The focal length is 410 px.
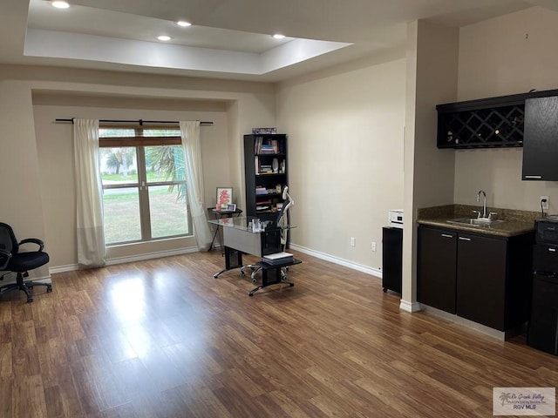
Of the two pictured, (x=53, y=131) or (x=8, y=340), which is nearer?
(x=8, y=340)

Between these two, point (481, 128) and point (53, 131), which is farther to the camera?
point (53, 131)

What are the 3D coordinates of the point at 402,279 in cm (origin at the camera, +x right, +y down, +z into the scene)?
(127, 72, 416)

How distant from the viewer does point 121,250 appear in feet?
20.4

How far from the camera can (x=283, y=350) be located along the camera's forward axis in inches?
130

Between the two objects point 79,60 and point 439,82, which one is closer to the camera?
point 439,82

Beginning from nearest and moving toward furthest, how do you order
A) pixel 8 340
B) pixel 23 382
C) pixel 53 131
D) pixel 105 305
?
pixel 23 382, pixel 8 340, pixel 105 305, pixel 53 131

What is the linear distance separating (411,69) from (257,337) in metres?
2.82

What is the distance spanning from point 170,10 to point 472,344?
358cm

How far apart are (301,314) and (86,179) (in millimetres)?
3716

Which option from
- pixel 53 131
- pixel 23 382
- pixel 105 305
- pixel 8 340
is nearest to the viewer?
pixel 23 382

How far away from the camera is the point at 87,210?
5.79m

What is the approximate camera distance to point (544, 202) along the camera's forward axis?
11.3ft

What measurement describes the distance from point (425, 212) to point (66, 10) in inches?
157

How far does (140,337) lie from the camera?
3625 mm

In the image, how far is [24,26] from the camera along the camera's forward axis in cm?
343

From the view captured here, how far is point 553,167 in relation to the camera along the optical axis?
3145 millimetres

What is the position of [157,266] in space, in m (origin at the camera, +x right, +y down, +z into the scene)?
(-1.80, 0.84, 5.99)

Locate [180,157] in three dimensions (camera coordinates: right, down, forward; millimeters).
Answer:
(-1608, -850, 6652)

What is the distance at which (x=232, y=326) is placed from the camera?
381 centimetres

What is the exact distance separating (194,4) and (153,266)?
395cm

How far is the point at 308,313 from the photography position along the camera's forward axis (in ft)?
13.3

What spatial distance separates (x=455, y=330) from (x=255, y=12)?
3.18m
